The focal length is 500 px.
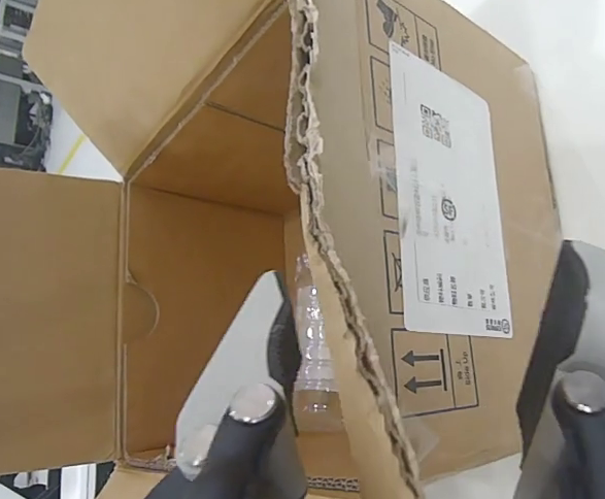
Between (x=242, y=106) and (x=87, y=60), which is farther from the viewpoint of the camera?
(x=87, y=60)

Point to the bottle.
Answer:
(311, 336)

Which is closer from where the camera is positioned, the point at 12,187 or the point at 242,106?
the point at 242,106

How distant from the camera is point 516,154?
25.3 centimetres

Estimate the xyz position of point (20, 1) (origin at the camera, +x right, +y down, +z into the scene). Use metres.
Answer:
(-2.382, -2.101, 4.818)

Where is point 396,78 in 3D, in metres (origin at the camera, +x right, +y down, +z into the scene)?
(0.035, -0.067, 0.197)

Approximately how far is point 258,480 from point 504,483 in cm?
27.6

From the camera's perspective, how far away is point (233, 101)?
325mm

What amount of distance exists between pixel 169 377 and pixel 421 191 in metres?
0.306

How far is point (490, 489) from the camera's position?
0.299 m

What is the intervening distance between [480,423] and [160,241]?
328 mm

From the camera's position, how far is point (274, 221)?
1.675 feet

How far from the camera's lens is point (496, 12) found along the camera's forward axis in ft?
1.108

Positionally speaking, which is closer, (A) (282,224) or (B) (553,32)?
(B) (553,32)

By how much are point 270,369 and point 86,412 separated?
0.347 meters

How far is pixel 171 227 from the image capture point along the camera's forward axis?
0.452 metres

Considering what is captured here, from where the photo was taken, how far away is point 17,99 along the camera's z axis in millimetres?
5192

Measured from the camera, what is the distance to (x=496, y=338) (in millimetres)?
198
